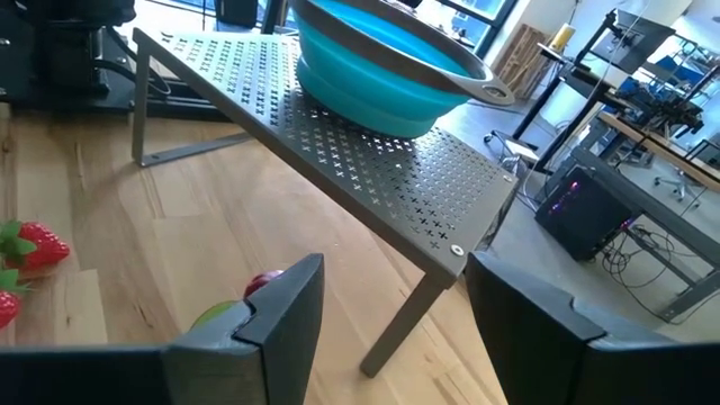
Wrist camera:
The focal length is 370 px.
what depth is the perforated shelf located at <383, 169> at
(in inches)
11.0

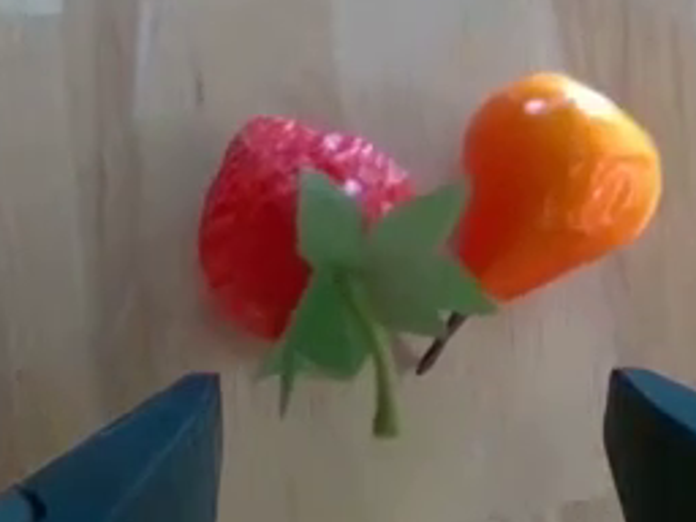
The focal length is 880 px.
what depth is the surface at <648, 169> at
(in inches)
5.2

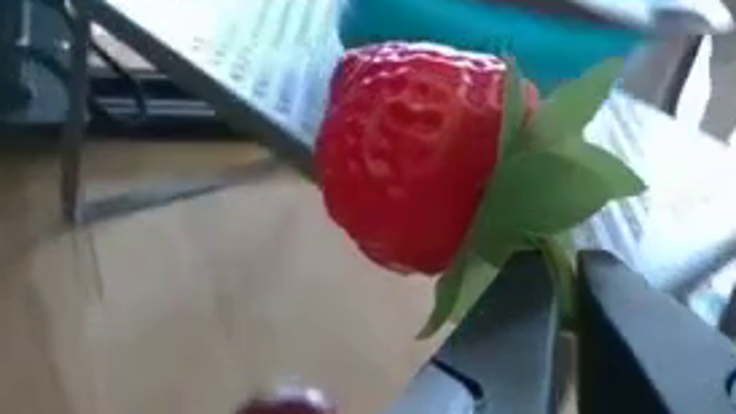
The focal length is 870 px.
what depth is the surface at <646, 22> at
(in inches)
12.8

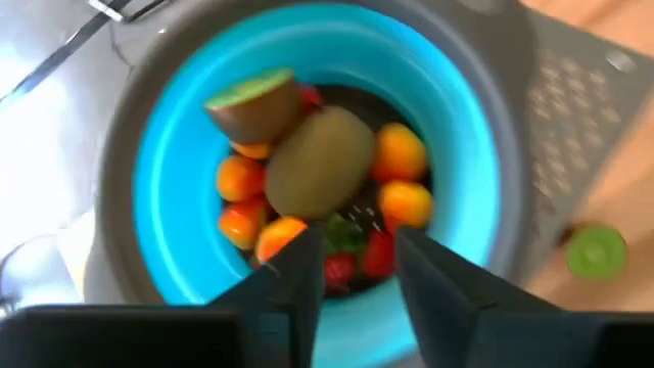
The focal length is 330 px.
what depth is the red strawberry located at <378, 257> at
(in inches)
7.4

